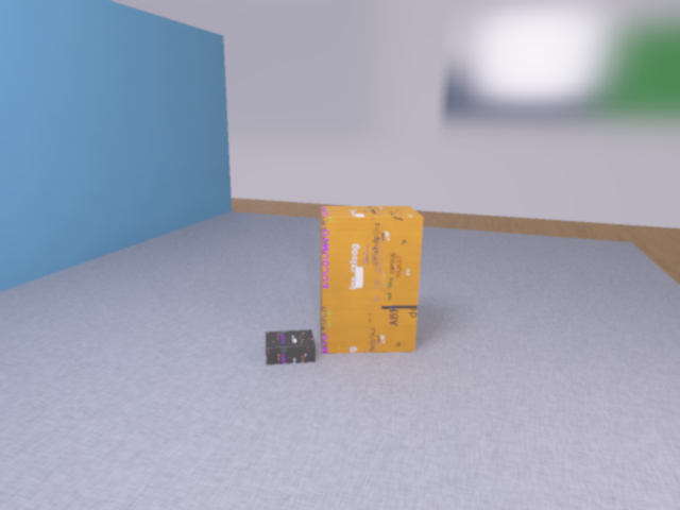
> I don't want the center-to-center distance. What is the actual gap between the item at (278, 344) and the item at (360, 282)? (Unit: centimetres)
1.1 centimeters
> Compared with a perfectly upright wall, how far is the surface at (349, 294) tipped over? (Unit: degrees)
0°
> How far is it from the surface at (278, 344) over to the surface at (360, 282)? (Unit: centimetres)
13.2 centimeters
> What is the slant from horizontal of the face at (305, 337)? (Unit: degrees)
0°
